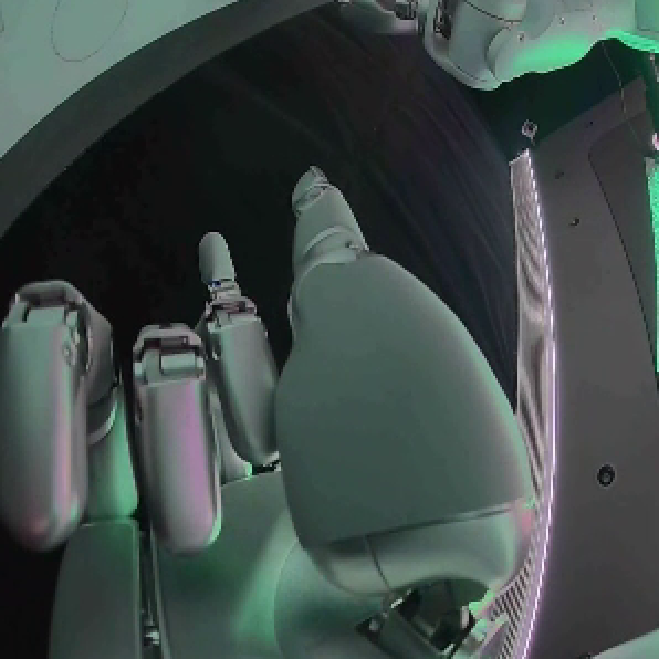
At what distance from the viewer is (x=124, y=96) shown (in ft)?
0.705

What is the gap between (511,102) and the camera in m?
2.390

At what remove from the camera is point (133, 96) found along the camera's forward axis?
0.228 meters

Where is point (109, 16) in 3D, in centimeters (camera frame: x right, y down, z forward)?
(-15.1, -17.4, 12.4)

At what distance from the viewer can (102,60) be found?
151mm

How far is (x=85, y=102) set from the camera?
0.169m

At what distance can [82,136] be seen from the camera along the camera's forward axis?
0.195 meters

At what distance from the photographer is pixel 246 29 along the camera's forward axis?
338 millimetres

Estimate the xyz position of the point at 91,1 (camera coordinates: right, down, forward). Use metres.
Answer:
(-0.147, -0.164, 0.101)

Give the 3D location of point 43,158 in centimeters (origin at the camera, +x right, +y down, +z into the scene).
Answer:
(-24.0, -11.1, 16.0)

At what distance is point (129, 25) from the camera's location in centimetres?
14.8

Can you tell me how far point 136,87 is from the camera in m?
0.221
